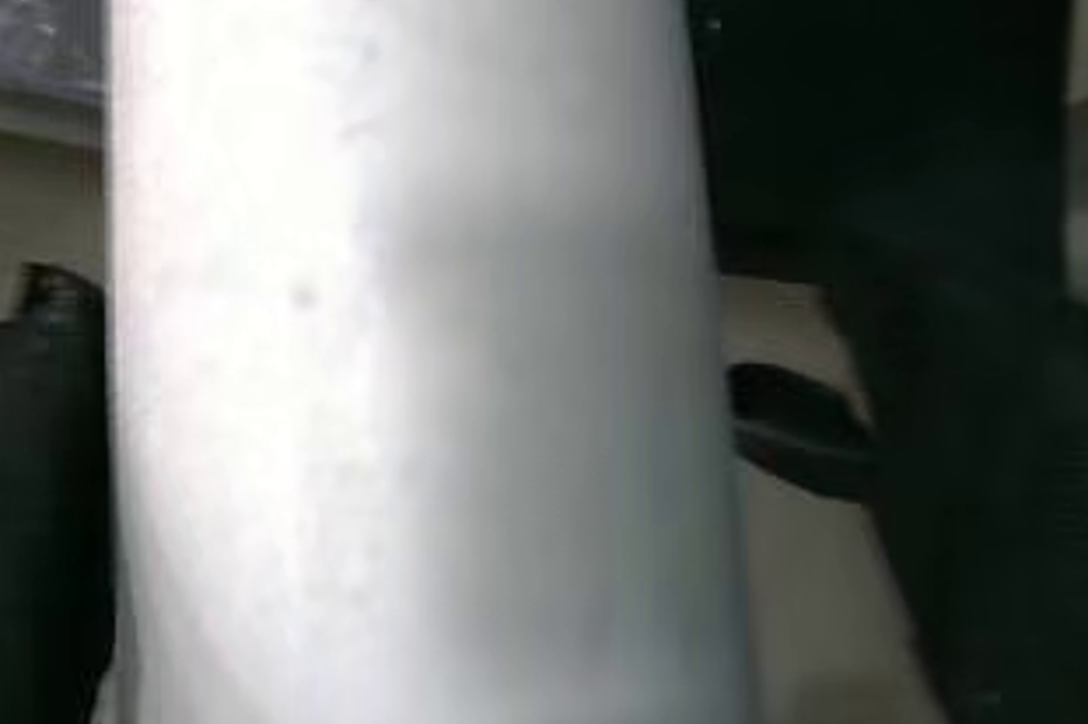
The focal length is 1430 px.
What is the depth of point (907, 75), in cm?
25.4
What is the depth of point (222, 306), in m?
0.08
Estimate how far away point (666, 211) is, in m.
0.09
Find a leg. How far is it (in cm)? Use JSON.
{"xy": [386, 204], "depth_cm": 8.2}
